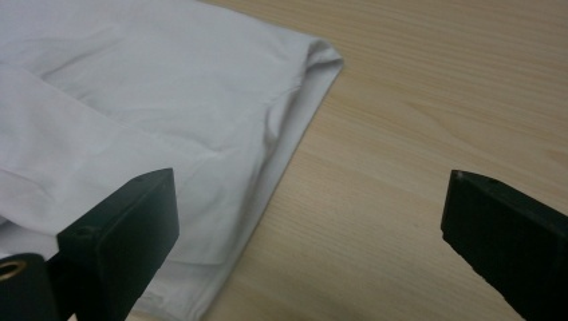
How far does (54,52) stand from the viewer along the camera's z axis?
0.221 meters

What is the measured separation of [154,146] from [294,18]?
6.59 inches

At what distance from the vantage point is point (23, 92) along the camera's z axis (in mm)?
195

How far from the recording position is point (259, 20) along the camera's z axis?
9.76 inches

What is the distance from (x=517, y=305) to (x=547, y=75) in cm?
23.1

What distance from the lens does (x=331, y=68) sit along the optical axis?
0.219 meters

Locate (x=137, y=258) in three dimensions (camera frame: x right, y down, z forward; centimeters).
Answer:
(-3.5, 2.4, 6.9)

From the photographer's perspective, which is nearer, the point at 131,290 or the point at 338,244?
the point at 131,290

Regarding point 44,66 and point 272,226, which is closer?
point 272,226

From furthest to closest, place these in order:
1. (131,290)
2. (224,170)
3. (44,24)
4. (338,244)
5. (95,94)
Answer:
(44,24) > (95,94) > (224,170) > (338,244) > (131,290)

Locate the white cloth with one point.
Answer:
(134,100)

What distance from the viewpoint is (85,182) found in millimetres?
160

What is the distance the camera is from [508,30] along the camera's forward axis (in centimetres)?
25.4

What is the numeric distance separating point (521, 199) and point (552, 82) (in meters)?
0.213

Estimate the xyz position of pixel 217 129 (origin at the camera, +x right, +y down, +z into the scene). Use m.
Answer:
(-0.042, -0.020, 0.185)

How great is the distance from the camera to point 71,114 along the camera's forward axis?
7.36 inches

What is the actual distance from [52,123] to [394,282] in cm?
21.8

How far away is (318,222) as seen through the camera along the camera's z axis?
15.3 centimetres
